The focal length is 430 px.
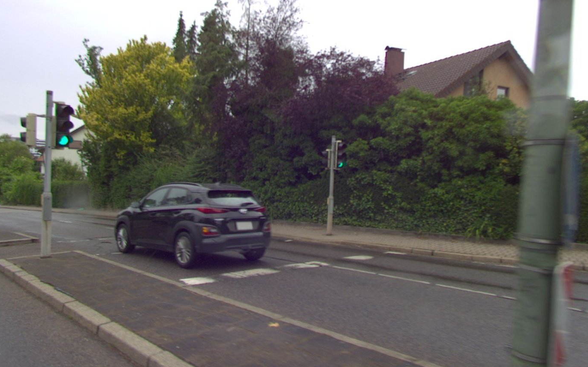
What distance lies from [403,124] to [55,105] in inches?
378

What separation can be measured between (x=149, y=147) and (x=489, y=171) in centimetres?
2054

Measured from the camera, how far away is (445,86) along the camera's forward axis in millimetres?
21311

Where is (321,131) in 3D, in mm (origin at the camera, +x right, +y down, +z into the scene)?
(1023, -1874, 15796)

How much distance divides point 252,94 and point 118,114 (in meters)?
12.5

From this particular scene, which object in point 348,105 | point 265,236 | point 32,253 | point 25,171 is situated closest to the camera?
point 265,236

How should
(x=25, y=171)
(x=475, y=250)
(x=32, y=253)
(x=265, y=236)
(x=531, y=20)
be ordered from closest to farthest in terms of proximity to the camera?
(x=531, y=20) → (x=265, y=236) → (x=32, y=253) → (x=475, y=250) → (x=25, y=171)

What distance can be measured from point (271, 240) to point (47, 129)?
15.3ft

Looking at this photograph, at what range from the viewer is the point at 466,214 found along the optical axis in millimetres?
11986

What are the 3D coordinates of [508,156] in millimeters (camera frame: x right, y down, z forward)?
(5613, -675, 11406)

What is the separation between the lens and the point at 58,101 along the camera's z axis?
7.91 meters

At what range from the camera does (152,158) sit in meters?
27.0

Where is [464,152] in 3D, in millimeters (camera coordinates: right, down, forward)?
(4808, -845, 12243)

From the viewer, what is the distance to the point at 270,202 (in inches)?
322

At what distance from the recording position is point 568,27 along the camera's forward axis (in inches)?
81.7

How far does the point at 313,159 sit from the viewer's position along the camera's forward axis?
622 inches

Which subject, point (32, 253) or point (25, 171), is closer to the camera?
point (32, 253)

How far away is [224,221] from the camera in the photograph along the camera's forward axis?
692cm

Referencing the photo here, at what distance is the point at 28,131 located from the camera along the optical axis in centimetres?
768

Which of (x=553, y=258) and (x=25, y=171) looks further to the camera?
(x=25, y=171)

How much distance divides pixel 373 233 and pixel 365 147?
113 inches

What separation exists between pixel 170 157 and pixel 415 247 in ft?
66.0

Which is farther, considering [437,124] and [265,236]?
[437,124]
